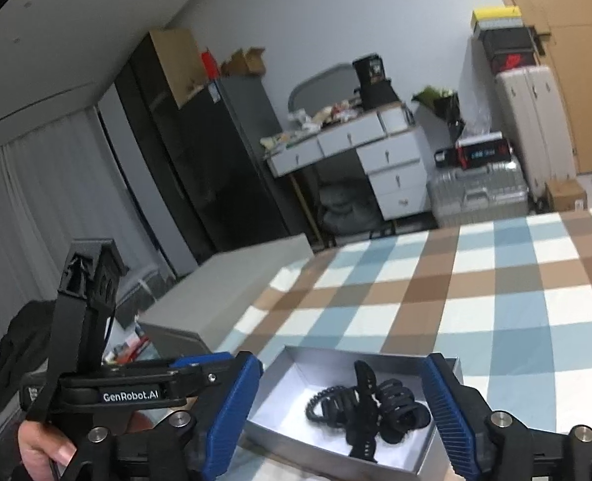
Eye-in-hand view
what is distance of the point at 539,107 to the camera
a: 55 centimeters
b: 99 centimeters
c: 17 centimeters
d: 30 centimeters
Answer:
b: 99 centimeters
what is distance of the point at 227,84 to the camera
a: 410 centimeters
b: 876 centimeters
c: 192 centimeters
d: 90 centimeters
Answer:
c: 192 centimeters
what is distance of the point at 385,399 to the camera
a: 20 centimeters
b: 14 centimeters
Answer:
a: 20 centimeters
